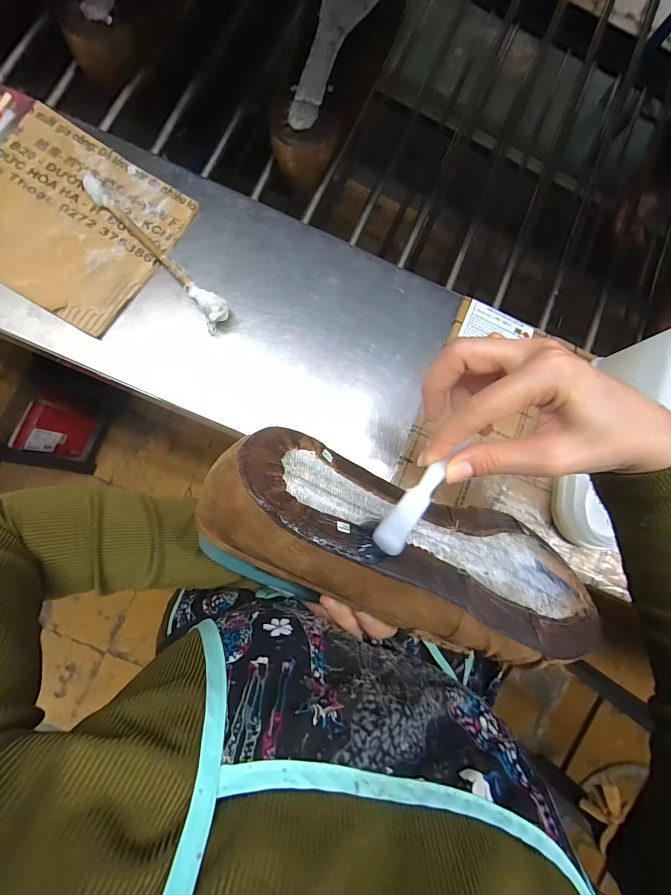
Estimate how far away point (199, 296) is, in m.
0.361
